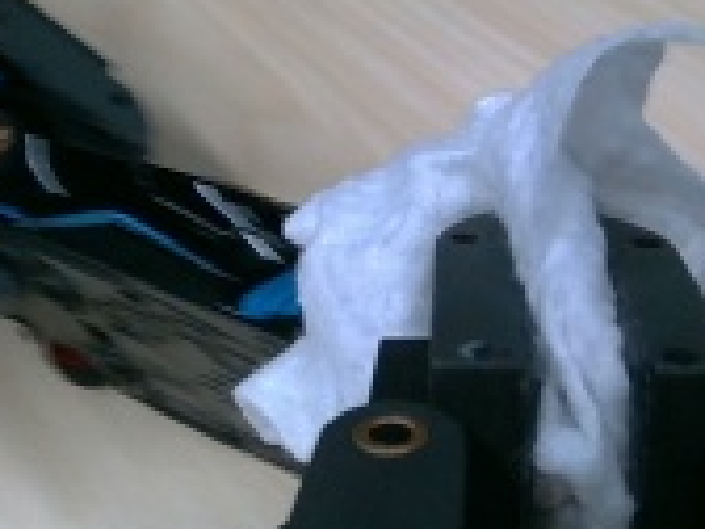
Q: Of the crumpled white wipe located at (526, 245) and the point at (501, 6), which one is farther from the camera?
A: the point at (501, 6)
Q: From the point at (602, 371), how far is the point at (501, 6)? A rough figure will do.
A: 20cm
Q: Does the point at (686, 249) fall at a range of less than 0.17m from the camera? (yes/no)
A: yes
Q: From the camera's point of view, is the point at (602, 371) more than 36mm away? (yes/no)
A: yes
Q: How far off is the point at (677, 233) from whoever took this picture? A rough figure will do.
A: 12cm
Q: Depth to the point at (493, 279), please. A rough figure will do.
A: 9cm
